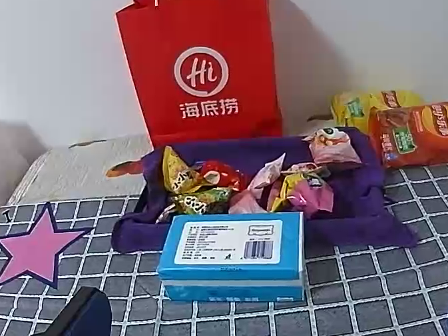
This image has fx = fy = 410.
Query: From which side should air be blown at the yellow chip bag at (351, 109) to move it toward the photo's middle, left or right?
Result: right
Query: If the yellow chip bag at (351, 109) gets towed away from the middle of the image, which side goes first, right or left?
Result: right
